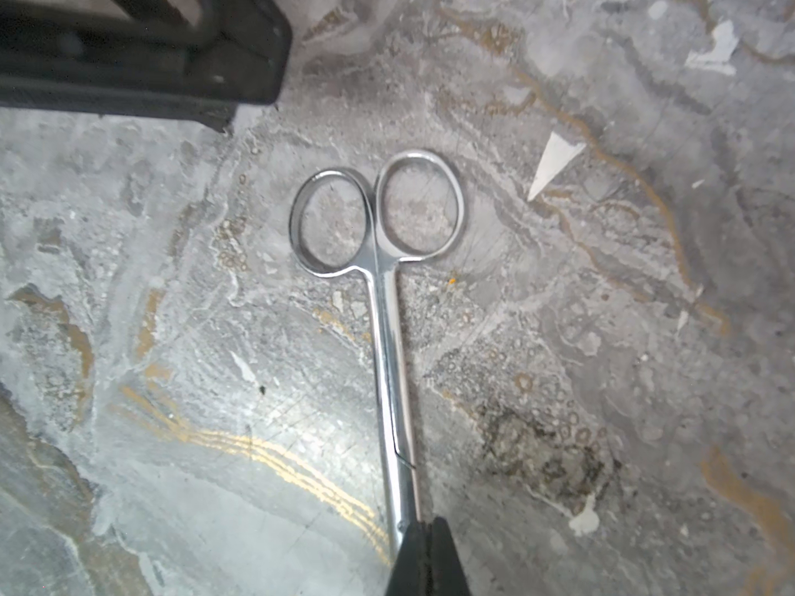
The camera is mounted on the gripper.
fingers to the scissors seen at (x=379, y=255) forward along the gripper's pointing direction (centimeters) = 4.9
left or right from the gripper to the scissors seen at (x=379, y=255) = left
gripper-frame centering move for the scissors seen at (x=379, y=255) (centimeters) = 1.2 to the left / 5.5 up
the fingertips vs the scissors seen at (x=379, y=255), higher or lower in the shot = lower
